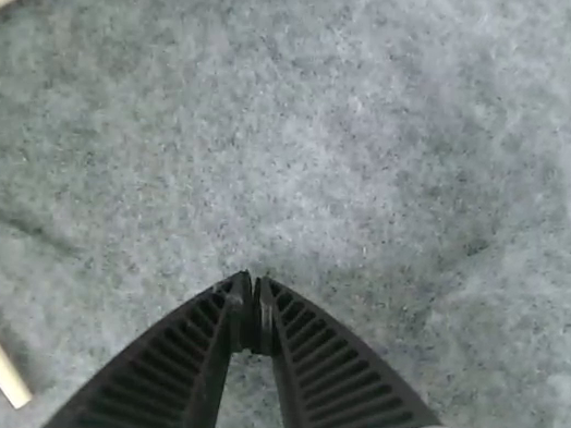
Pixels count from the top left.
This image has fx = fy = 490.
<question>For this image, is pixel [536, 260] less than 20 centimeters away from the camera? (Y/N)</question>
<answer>Y.</answer>
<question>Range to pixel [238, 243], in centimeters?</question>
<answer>14.6 centimeters.</answer>
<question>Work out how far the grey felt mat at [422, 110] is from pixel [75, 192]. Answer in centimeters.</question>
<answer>11.0 centimeters.</answer>
